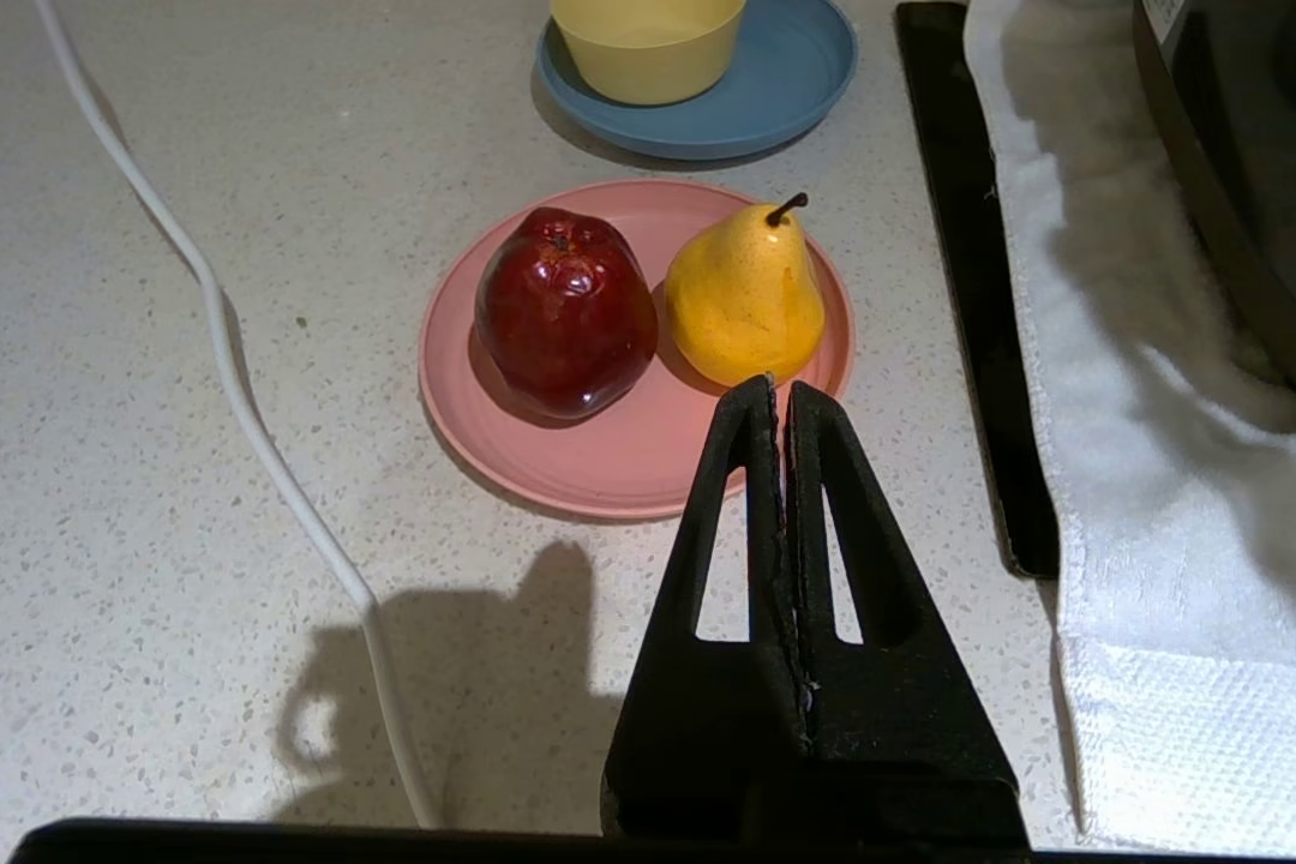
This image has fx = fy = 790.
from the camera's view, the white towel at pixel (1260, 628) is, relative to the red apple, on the right.
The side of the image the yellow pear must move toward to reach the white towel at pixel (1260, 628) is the right.
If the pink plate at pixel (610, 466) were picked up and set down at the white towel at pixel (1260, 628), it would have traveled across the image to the right.
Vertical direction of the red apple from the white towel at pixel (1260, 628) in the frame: up
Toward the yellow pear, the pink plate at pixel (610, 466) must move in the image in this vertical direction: up.
